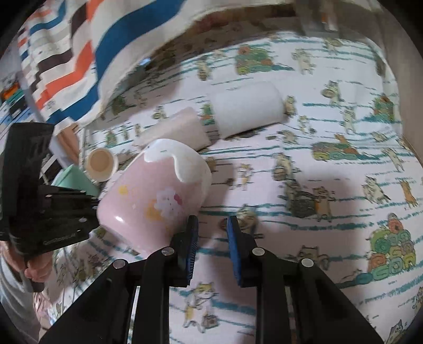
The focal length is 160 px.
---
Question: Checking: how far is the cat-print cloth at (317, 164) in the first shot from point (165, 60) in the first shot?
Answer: The straight-line distance between the cat-print cloth at (317, 164) in the first shot and point (165, 60) in the first shot is 49.1 cm.

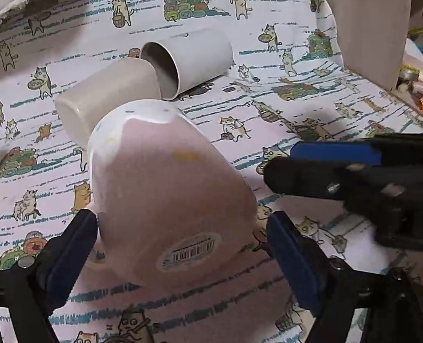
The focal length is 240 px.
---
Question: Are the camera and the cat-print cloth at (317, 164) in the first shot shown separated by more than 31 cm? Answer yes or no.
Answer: No

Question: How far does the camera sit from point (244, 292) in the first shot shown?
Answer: Relative to the camera, point (244, 292) in the first shot shown sits at a depth of 10.1 cm.

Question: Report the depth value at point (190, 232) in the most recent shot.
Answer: The distance between the lens and point (190, 232) in the most recent shot is 10.2 cm.

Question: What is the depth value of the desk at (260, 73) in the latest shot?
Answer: Measured from the camera, the desk at (260, 73) in the latest shot is 38.5 cm away.

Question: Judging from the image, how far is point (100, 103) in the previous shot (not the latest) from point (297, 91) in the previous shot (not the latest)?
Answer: The real-world distance between point (100, 103) in the previous shot (not the latest) and point (297, 91) in the previous shot (not the latest) is approximately 45.4 cm.

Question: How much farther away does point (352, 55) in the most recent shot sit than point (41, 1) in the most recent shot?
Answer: The depth of point (352, 55) in the most recent shot exceeds that of point (41, 1) in the most recent shot by 10.2 cm.

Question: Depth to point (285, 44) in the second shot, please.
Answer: The camera is separated from point (285, 44) in the second shot by 38.6 cm.

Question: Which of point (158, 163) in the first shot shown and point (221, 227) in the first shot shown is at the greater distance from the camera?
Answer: When point (158, 163) in the first shot shown and point (221, 227) in the first shot shown are compared by camera distance, the farther is point (221, 227) in the first shot shown.

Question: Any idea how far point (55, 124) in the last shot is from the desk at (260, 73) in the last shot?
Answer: Point (55, 124) in the last shot and the desk at (260, 73) in the last shot sit about 33.5 cm from each other.

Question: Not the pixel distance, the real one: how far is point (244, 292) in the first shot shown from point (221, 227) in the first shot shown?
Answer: A straight line from point (244, 292) in the first shot shown to point (221, 227) in the first shot shown would be 6.7 cm long.

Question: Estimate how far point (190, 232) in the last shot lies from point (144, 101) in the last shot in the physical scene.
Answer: The actual distance between point (144, 101) in the last shot and point (190, 232) in the last shot is close to 8.5 cm.

